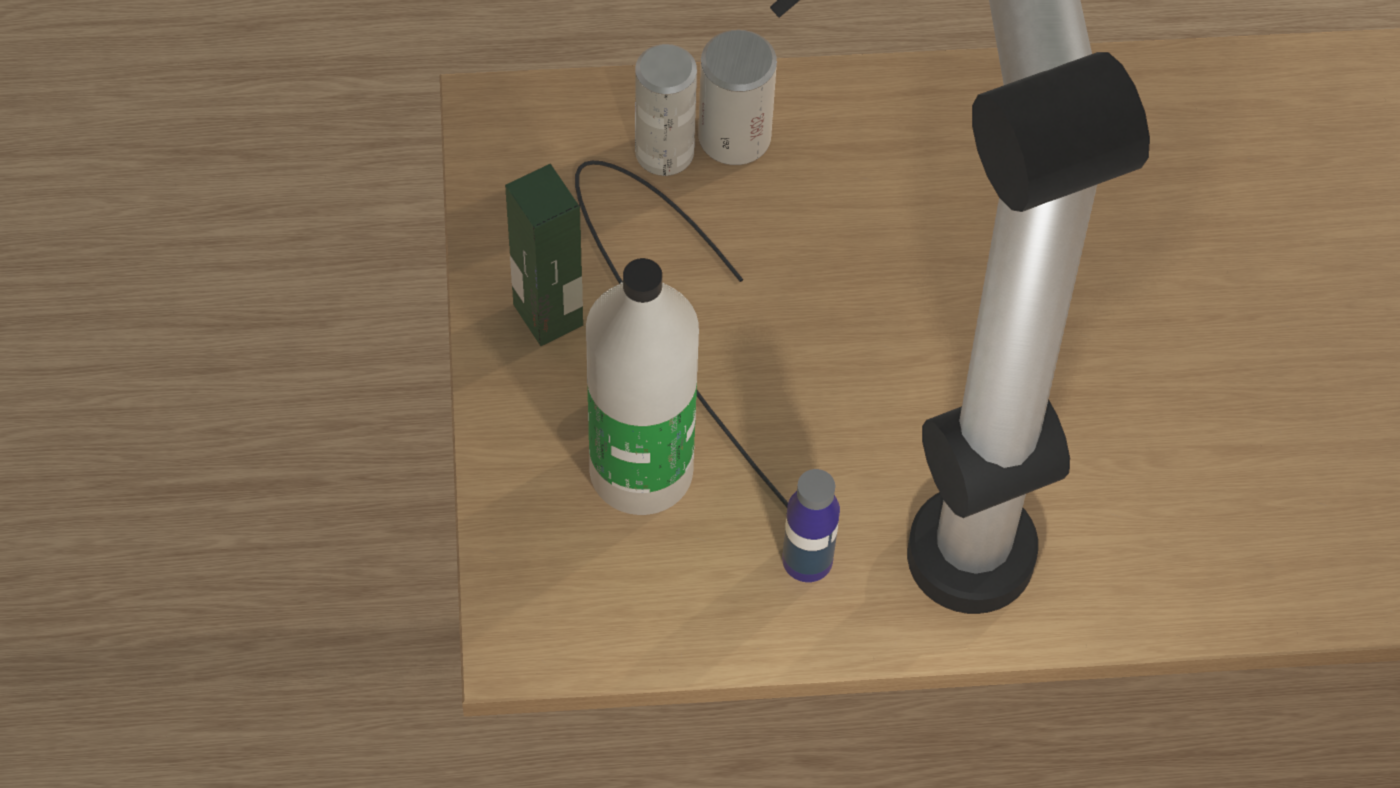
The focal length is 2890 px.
Query: What's the z-distance of the can at [665, 109] from the camera?
Result: ~2.50 metres.
Query: Of the bottle at [641, 391] and the spot at pixel [42, 464], which one is farther from the camera?
Result: The spot at pixel [42, 464].
Query: Measure the bottle at [641, 391] to the box at [545, 254], straight line.
Result: ~0.20 metres.
